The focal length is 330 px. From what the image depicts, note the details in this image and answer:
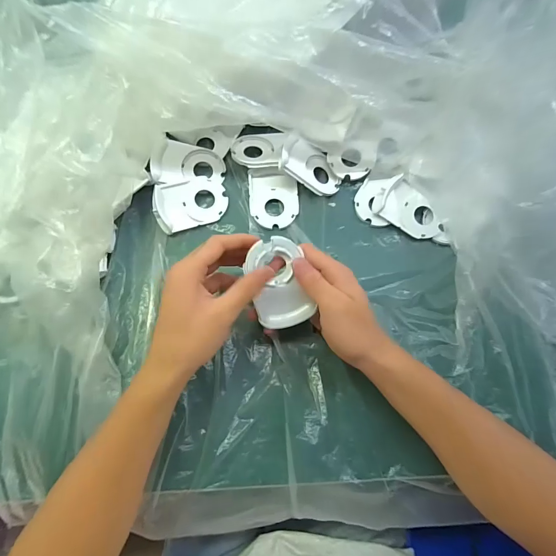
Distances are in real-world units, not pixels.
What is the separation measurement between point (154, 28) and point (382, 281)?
1.109ft

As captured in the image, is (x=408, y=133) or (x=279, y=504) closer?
(x=279, y=504)

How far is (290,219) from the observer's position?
1.283 feet

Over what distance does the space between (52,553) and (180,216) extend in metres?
0.31

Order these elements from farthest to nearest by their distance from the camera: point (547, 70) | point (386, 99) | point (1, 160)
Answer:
point (386, 99), point (547, 70), point (1, 160)

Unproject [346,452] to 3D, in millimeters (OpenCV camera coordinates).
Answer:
(64, 164, 311)

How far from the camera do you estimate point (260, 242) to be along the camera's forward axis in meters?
0.29

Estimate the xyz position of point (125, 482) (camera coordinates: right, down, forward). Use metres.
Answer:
(-0.123, 0.165, 0.269)

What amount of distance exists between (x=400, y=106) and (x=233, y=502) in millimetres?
480

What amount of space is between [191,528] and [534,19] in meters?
0.60

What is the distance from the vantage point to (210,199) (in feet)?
1.30

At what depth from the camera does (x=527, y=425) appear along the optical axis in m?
0.32

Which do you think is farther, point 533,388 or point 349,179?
point 349,179

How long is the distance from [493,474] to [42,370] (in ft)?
1.29

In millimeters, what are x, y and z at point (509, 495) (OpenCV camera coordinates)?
(186, 175, 266)

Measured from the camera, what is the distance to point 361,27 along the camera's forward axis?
0.34 m

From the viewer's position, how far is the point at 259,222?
389 millimetres

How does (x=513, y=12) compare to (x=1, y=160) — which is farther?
(x=513, y=12)

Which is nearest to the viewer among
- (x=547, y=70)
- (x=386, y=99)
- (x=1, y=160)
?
(x=1, y=160)

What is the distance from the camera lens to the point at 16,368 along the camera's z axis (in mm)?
299

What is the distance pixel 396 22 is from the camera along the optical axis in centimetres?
34.0

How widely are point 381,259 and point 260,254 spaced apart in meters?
0.16

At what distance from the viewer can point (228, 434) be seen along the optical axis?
0.31m
